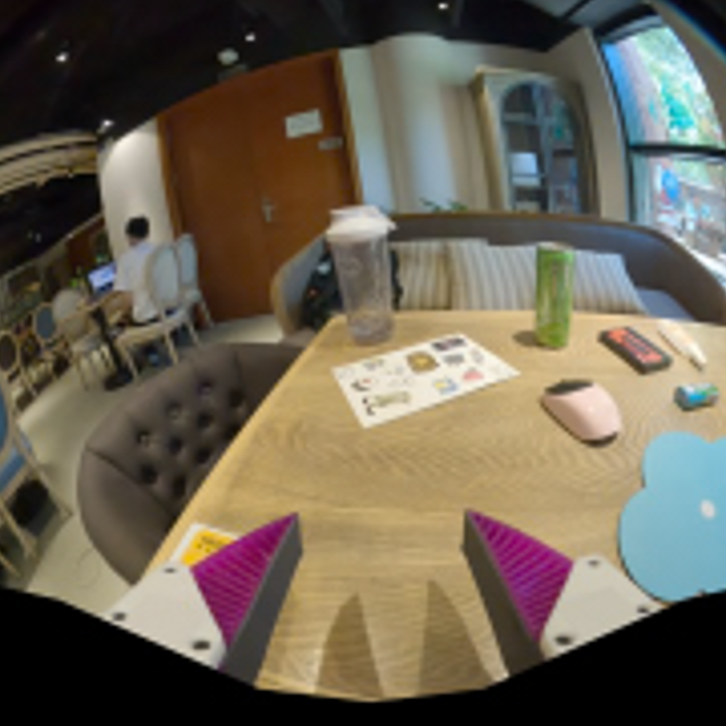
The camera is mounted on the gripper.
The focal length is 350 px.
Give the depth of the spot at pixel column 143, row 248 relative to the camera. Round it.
1.97 metres.
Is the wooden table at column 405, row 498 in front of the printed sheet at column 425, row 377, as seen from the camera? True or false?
True.
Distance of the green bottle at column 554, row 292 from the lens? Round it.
0.44 metres.
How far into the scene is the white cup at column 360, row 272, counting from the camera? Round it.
0.51 metres.
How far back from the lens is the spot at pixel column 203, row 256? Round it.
3.18 metres.
